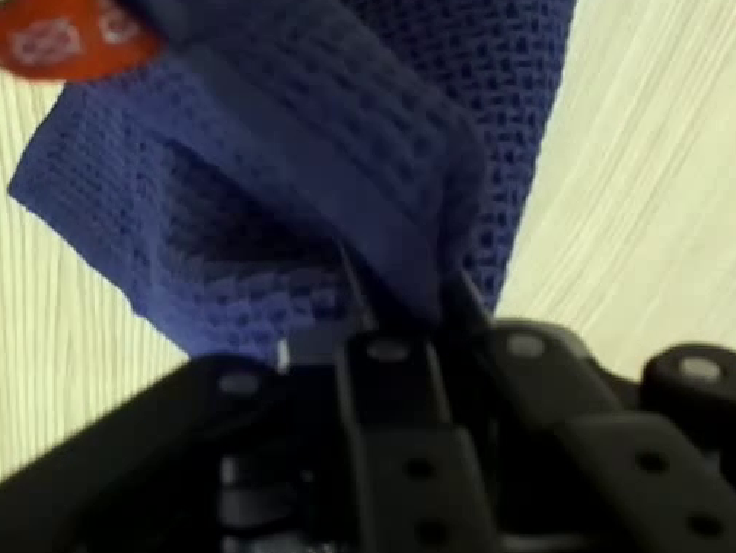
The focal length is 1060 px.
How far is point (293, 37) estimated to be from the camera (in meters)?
0.152

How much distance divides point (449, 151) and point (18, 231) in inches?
19.11

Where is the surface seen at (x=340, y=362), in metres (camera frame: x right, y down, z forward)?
(-0.003, 0.010, 0.125)

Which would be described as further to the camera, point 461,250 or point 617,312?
point 617,312

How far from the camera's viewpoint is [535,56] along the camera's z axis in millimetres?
178

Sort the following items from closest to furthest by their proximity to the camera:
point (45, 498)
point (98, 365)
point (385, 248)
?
point (45, 498)
point (385, 248)
point (98, 365)

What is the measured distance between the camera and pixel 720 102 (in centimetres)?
63.8

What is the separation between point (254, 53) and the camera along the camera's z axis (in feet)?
0.495

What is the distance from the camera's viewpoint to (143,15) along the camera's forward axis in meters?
0.149

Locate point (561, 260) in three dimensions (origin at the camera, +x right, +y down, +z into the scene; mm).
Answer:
(123, -12, 724)

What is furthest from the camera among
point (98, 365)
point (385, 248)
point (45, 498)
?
point (98, 365)

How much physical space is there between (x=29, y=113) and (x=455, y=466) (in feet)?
1.541

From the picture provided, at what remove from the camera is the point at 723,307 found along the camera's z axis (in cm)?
80.9

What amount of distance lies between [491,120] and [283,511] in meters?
0.077

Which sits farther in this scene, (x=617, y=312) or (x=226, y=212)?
(x=617, y=312)

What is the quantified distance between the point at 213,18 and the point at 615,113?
0.503 meters

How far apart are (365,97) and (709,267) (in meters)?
0.657

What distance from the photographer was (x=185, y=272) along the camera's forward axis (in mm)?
161

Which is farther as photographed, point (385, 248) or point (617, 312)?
point (617, 312)

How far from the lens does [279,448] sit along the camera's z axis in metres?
0.122

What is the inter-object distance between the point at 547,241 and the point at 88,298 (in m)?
0.293

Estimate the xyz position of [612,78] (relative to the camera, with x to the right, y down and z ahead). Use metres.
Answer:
(0.131, -0.109, 0.601)

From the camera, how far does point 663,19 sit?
1.894 feet
